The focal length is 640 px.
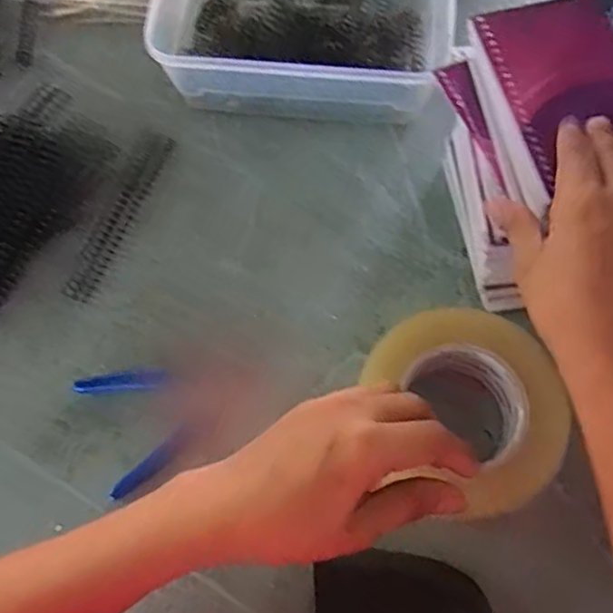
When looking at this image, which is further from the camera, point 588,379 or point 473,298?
point 473,298

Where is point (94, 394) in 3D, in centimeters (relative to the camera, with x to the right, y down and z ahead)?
(-14.8, 6.2, 45.3)

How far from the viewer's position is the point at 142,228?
0.503 m

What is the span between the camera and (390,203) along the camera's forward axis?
1.656 feet

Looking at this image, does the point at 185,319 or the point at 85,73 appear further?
the point at 85,73

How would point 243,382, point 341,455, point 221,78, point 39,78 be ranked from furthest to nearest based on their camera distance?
point 39,78 > point 221,78 > point 243,382 > point 341,455

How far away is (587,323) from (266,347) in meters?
0.245

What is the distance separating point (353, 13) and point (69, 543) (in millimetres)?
497

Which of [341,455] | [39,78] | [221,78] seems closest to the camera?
[341,455]

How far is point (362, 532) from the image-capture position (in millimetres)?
273

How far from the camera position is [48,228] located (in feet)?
1.613

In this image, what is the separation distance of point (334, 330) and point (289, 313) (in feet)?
0.118

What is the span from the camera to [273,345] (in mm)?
468

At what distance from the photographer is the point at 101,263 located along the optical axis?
0.492 m

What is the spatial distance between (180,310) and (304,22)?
283 mm

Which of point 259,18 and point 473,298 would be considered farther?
point 259,18

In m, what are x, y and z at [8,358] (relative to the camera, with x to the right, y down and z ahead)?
(-0.216, 0.038, 0.473)

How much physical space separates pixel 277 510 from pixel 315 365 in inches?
8.07

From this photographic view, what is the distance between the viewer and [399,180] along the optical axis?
1.677 feet

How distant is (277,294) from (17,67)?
0.318m

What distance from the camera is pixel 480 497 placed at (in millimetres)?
389

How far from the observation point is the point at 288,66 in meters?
0.477

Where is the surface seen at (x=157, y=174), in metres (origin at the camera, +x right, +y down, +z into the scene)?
(-0.119, -0.106, 0.518)
